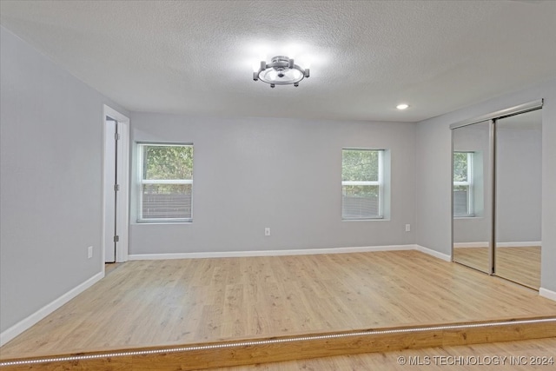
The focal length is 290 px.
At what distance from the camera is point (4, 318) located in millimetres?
2049

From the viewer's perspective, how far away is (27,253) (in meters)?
2.25

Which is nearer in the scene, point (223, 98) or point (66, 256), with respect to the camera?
point (66, 256)

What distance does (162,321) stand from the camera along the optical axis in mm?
2426

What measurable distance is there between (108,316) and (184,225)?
6.73 ft

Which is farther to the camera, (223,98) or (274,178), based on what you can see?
(274,178)

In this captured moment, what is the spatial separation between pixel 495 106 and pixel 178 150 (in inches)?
175

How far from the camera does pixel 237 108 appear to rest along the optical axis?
4.12 meters

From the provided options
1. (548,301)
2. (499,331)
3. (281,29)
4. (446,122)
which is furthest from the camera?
(446,122)

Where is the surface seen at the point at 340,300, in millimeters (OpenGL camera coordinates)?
(621, -1146, -2863)

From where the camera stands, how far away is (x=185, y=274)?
3701 mm

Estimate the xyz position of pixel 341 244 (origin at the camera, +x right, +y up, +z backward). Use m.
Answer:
(1.09, -1.01, -4.89)

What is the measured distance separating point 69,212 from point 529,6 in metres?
3.96

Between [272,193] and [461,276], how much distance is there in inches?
112

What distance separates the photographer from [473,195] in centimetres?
394

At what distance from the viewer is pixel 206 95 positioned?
3.51 m

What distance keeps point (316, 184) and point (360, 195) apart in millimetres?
868

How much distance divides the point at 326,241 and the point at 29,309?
380 centimetres

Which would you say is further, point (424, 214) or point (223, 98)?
point (424, 214)

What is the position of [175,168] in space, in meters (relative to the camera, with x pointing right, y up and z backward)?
(-1.65, 0.28, -4.58)

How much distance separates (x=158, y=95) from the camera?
3.50 meters

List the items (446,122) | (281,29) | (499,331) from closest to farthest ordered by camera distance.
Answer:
(281,29), (499,331), (446,122)

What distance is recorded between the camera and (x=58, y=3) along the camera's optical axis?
5.64 feet
